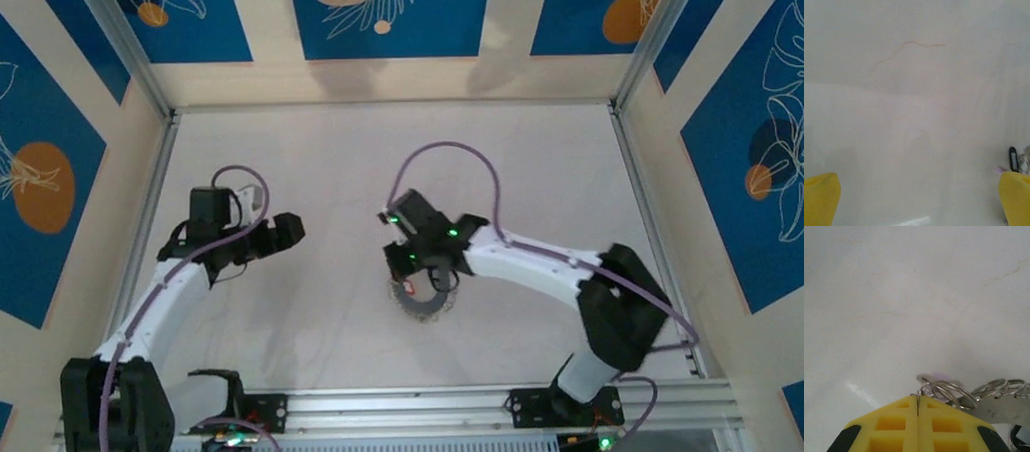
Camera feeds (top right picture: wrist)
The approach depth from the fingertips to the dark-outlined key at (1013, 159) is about 0.194 meters.
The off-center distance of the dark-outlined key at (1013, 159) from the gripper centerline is 0.172 meters right.
